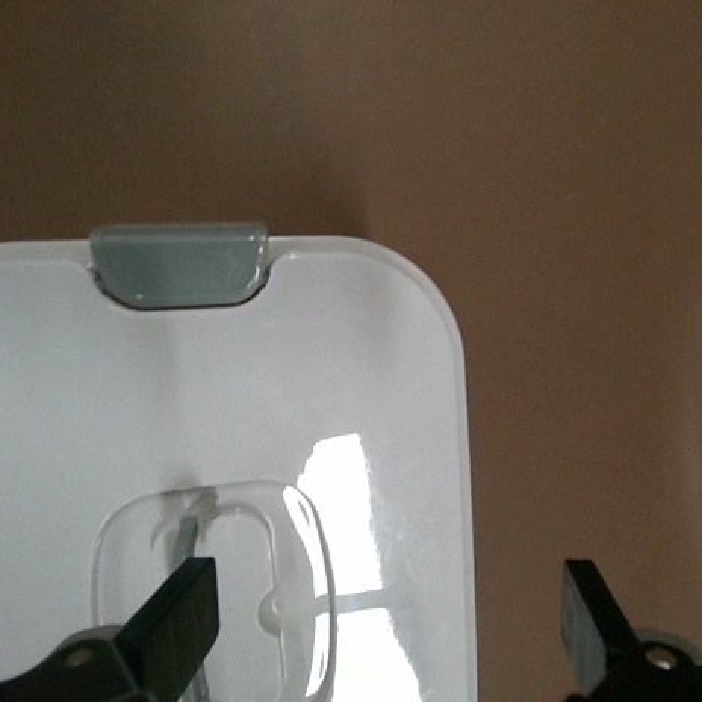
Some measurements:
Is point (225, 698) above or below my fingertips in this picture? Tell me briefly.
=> In the picture, point (225, 698) is below the fingertips.
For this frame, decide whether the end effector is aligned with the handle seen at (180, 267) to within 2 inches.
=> no
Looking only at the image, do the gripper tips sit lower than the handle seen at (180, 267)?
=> Yes.
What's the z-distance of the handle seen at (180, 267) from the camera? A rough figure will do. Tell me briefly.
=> About 9 inches from the camera.
